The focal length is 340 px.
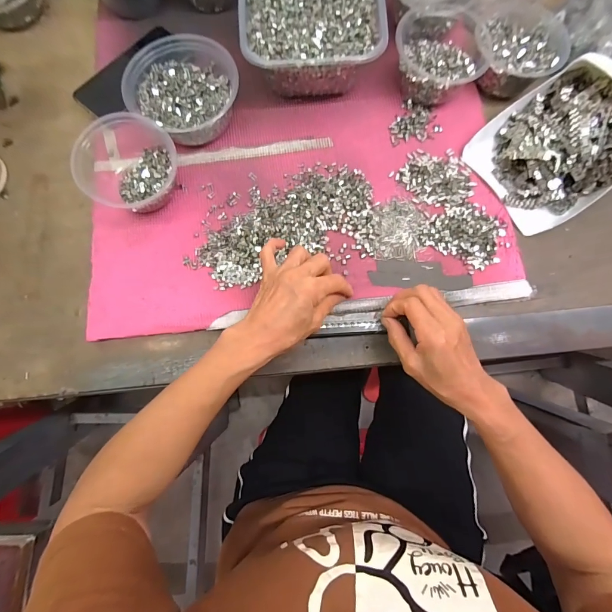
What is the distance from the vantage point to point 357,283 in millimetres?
413

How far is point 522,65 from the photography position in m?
0.43

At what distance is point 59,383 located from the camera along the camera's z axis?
0.40 meters

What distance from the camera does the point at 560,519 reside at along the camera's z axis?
30.6 cm

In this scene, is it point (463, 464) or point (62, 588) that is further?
point (463, 464)

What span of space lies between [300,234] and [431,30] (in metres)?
0.34

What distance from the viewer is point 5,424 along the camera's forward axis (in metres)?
1.12

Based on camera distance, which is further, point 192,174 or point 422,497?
point 422,497

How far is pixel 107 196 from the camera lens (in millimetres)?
421

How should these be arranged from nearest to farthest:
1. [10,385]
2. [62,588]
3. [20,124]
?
1. [62,588]
2. [10,385]
3. [20,124]

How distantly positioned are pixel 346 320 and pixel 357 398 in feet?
0.98

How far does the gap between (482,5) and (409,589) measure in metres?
0.73

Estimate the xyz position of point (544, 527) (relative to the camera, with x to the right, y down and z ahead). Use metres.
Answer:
(0.222, 0.206, 0.315)

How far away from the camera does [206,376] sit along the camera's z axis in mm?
318

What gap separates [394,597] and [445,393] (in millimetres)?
166

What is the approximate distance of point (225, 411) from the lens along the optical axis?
1038 millimetres

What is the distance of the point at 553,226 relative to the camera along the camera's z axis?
42.4 cm

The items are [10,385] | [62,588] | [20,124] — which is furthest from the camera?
[20,124]

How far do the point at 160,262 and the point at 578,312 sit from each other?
504 mm

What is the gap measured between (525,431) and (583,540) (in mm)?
98

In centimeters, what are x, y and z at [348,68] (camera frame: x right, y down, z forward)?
(5.2, -29.2, 41.7)

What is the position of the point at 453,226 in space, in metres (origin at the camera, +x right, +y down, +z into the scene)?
(0.180, -0.097, 0.415)

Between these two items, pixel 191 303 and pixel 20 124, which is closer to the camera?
pixel 191 303
